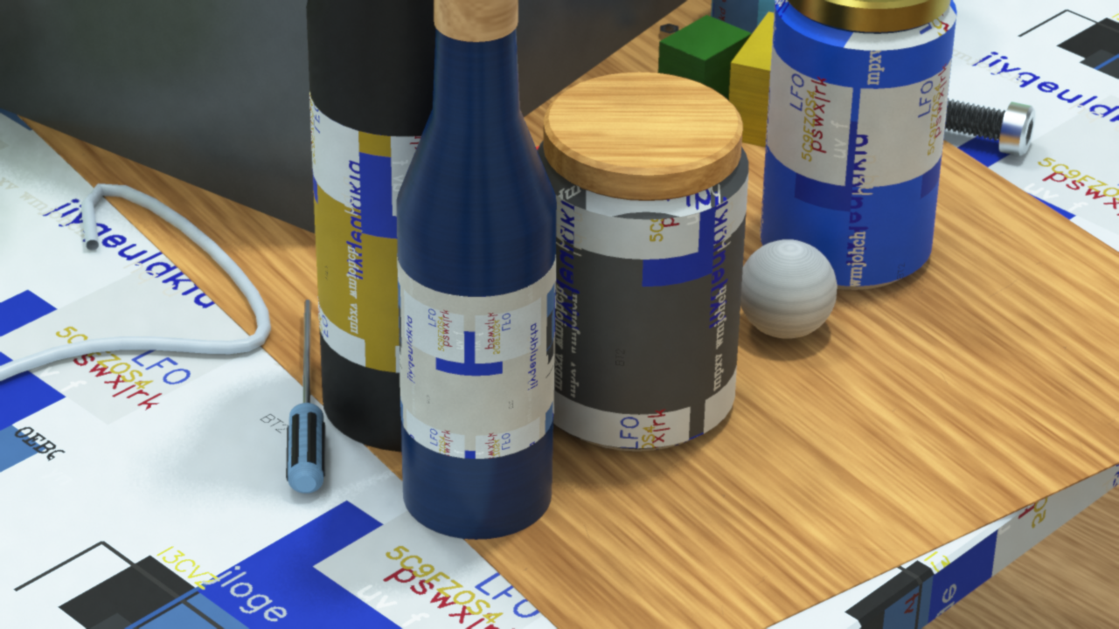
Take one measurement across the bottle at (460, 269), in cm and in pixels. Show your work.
Physical span ≈ 5.9 cm
Opposite edges: (398, 269), (555, 269)
Span in pixels = 555 - 398 = 157 px
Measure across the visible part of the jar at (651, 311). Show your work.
Physical span ≈ 15.3 cm
Opposite edges: (637, 72), (660, 448)
Span in pixels = √((660 - 637)² + (448 - 72)²) = 377 px
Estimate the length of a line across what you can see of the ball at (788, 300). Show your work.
Physical span ≈ 4.2 cm
Opposite edges: (786, 338), (792, 240)
Span in pixels = √((792 - 786)² + (338 - 240)²) = 98 px
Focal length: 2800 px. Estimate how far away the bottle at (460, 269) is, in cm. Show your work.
Distance from the camera = focal length · physical span / span in pixels = 2800 · 5.9 / 157 = 105.2 cm
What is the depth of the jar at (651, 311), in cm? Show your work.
Distance from the camera = focal length · physical span / span in pixels = 2800 · 15.3 / 377 = 113.6 cm
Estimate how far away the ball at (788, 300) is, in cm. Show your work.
Distance from the camera = focal length · physical span / span in pixels = 2800 · 4.2 / 98 = 120.0 cm
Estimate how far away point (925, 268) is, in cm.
126.7
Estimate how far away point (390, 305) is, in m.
1.108
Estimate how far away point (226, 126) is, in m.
1.284
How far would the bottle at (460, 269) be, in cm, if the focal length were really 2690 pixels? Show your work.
Distance from the camera = focal length · physical span / span in pixels = 2690 · 5.9 / 157 = 101.1 cm
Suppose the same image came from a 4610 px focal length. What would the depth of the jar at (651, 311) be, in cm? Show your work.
Distance from the camera = focal length · physical span / span in pixels = 4610 · 15.3 / 377 = 187.1 cm
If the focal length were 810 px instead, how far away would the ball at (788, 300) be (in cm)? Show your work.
Distance from the camera = focal length · physical span / span in pixels = 810 · 4.2 / 98 = 34.7 cm
